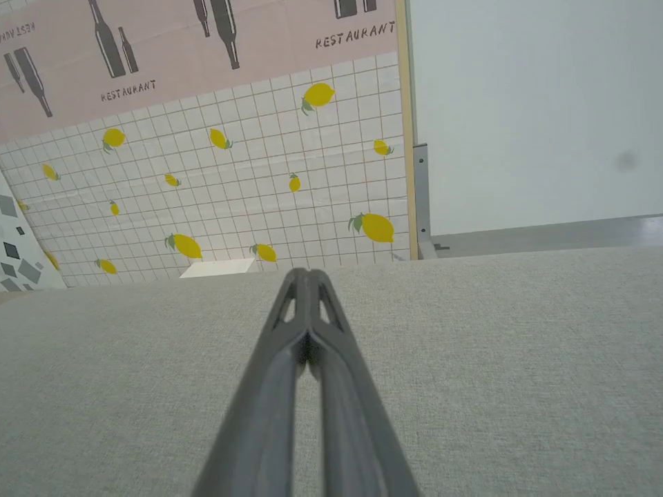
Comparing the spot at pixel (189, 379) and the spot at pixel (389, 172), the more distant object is the spot at pixel (389, 172).
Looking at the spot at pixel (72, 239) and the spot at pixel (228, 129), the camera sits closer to the spot at pixel (228, 129).
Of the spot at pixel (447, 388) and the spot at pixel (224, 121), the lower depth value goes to the spot at pixel (447, 388).
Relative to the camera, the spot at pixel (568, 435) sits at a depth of twenty-one centimetres.
